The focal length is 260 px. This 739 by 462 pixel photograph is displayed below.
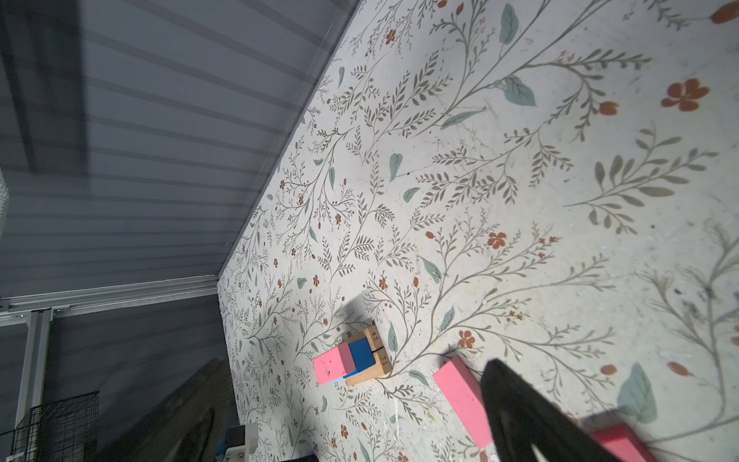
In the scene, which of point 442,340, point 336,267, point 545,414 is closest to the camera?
point 545,414

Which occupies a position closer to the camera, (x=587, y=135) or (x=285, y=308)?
(x=587, y=135)

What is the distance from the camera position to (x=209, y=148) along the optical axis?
474mm

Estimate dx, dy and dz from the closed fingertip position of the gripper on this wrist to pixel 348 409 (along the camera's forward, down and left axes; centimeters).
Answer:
(26.4, 18.9, 1.1)

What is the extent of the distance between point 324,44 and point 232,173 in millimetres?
303

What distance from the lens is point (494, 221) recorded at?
8.76 inches

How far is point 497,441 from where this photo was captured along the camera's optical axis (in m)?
0.085

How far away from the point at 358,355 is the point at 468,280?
0.147 metres

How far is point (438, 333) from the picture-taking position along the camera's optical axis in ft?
0.853

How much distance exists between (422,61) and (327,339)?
367mm

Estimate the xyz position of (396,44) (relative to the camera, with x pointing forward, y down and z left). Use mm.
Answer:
(300, -197, -46)

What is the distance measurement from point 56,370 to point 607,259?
0.988m

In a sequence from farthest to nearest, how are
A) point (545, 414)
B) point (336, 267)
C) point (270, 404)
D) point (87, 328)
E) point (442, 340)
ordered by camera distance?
point (87, 328)
point (270, 404)
point (336, 267)
point (442, 340)
point (545, 414)

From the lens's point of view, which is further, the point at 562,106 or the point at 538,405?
the point at 562,106

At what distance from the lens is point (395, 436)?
299mm

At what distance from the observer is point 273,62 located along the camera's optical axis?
0.397 meters

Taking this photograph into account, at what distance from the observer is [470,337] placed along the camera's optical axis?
0.237 metres

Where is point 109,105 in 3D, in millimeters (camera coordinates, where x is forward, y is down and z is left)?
(357, -156, 341)

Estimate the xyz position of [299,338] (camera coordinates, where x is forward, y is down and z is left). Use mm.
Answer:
(456, 187, 101)

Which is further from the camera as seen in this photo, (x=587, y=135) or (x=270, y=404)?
(x=270, y=404)

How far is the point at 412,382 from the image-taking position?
28.3cm

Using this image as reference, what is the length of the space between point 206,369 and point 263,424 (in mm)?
613

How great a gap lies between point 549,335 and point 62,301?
3.186 ft

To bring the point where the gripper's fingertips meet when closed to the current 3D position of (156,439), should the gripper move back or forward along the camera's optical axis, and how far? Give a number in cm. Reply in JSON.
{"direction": "back", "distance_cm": 3.4}

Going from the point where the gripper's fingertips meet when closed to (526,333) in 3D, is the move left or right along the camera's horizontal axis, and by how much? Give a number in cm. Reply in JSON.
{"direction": "right", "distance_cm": 13.5}

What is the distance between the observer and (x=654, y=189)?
0.511 feet

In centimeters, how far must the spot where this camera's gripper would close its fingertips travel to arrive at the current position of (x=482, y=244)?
17.9
